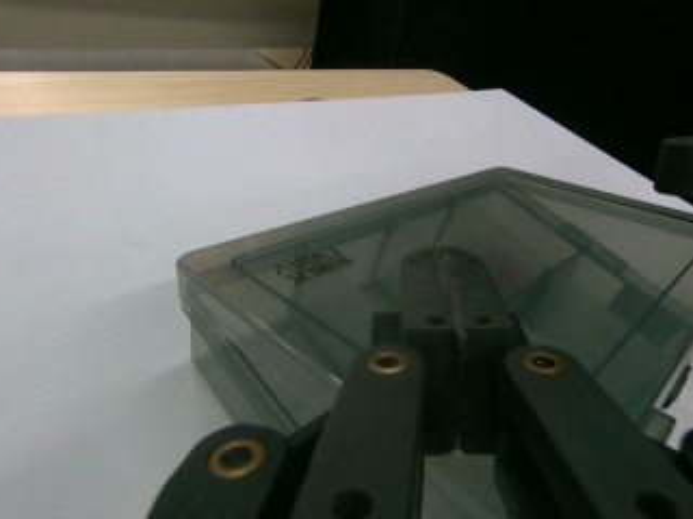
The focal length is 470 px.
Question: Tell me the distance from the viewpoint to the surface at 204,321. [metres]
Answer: 0.156

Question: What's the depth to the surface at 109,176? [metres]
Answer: 0.251

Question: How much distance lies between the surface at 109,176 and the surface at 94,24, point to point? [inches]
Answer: 51.2

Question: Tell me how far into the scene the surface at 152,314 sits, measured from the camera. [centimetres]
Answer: 19.4

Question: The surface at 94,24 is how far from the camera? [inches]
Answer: 50.7

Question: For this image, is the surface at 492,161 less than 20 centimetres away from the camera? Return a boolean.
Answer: false

